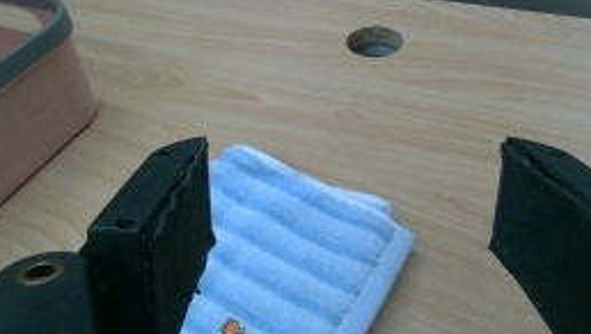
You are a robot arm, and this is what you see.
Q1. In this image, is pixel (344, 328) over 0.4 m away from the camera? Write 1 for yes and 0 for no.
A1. 0

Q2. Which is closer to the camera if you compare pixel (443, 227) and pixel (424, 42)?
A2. pixel (443, 227)

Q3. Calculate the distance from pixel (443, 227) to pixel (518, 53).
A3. around 0.194 m

